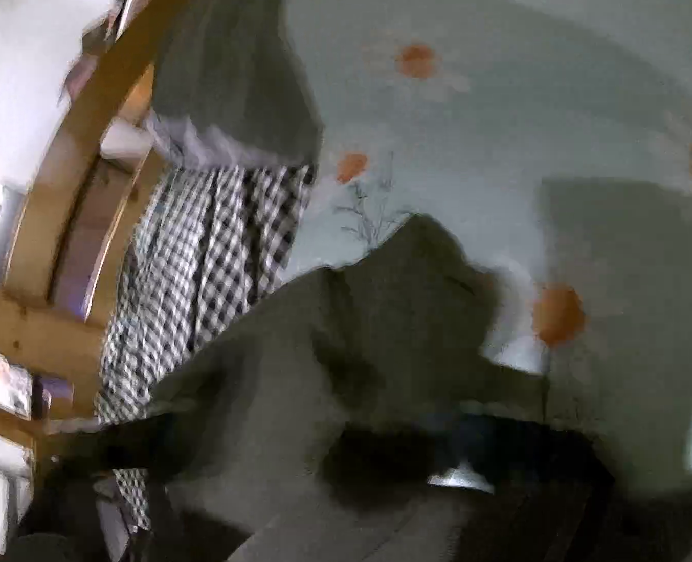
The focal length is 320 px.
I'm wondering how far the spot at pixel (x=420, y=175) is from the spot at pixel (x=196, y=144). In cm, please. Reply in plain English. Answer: roughly 22.9 centimeters
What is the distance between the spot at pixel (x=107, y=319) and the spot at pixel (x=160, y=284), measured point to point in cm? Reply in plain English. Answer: 14.1 centimeters
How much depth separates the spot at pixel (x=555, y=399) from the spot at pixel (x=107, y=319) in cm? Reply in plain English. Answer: 26.0 centimeters.
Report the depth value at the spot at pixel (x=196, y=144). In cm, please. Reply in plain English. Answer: 25.5 centimeters, roughly.
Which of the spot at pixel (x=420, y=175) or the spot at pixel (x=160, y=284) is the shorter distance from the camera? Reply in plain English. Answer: Looks like the spot at pixel (x=420, y=175).
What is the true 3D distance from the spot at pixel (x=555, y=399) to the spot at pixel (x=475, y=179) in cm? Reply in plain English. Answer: About 8.5 centimeters, straight-line.
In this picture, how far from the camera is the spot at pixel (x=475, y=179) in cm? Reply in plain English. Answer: Close to 11.2 centimeters.
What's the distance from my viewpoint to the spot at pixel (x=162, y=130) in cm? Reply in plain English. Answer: Its depth is about 27.7 centimeters.
